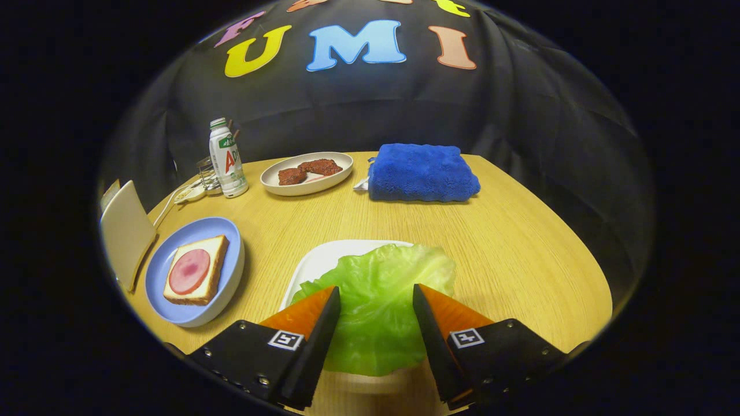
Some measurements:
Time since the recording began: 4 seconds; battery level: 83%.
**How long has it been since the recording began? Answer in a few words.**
4 seconds

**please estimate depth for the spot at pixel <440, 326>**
8.2 centimetres

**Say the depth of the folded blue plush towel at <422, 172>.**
28.5 centimetres

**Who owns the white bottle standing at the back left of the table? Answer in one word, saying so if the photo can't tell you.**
Unknown

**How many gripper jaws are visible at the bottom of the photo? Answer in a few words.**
Two gripper jaws

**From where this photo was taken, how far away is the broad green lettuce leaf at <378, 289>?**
14.7 centimetres

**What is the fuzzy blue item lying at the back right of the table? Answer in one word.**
Towel

